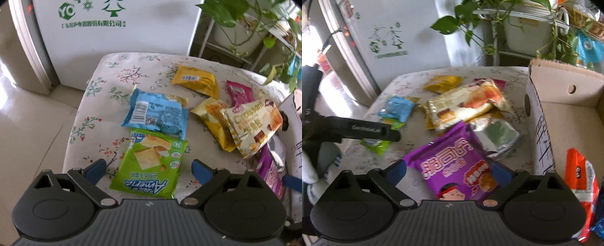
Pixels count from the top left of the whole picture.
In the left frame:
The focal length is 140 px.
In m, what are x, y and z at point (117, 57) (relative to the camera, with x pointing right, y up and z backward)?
(-0.067, 0.145, -0.265)

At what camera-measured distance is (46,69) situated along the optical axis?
463 millimetres

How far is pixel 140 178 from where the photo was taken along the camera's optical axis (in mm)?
132

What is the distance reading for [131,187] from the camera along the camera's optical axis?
0.129 m

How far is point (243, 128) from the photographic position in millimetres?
142

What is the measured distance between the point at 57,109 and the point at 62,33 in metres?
0.328

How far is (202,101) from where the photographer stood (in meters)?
0.214

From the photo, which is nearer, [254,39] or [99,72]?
[99,72]

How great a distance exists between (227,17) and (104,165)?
0.276 metres

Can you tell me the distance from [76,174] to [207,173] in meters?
0.096

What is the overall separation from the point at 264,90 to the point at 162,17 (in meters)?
0.310

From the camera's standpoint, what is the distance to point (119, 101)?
200 millimetres

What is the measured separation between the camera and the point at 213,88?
0.694ft

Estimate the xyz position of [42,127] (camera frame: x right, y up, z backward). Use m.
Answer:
(-0.454, -0.003, -0.469)

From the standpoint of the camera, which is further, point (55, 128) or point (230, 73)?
point (55, 128)

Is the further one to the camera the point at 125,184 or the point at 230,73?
the point at 230,73

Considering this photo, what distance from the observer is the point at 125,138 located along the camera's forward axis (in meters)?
0.170
